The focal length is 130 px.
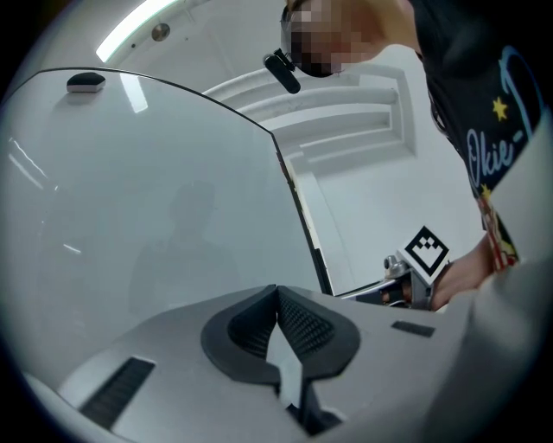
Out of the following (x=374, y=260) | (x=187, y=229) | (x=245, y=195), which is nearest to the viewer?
(x=187, y=229)

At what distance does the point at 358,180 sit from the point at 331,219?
348 mm

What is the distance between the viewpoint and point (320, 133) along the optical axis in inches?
34.70

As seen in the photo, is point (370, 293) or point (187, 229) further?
point (187, 229)

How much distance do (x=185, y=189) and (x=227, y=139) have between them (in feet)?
0.71

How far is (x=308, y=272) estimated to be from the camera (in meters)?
0.32

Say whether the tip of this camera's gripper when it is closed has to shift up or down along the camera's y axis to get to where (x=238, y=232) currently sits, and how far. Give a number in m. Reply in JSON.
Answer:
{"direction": "up", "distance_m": 0.034}

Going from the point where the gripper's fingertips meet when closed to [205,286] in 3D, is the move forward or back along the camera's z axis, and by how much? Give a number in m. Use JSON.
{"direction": "forward", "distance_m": 0.045}

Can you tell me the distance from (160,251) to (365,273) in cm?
78.0

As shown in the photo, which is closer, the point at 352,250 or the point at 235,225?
the point at 235,225

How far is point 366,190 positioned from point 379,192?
0.09 metres

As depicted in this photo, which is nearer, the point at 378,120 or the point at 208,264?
the point at 208,264

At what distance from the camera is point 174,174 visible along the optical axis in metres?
0.18

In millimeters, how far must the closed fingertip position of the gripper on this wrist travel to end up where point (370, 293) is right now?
131

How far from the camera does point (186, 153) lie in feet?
0.70

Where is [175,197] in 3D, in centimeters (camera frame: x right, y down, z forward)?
(-15.9, -3.8, 17.3)

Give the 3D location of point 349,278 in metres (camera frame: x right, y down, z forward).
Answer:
(0.349, 0.272, 0.553)

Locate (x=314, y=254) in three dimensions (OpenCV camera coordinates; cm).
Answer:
(10.6, 9.5, 36.0)

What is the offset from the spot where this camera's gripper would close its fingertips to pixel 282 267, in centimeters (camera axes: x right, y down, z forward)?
(0.3, 4.3, 15.4)

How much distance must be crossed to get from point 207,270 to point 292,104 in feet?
3.16

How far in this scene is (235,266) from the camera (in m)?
0.20

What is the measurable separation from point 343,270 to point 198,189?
0.65 metres

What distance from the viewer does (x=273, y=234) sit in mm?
288

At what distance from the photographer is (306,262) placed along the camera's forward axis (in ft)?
1.07

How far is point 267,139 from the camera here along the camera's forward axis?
1.613ft

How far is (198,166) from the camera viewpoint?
8.75 inches

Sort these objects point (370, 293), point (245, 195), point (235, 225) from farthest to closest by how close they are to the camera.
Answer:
point (245, 195)
point (235, 225)
point (370, 293)
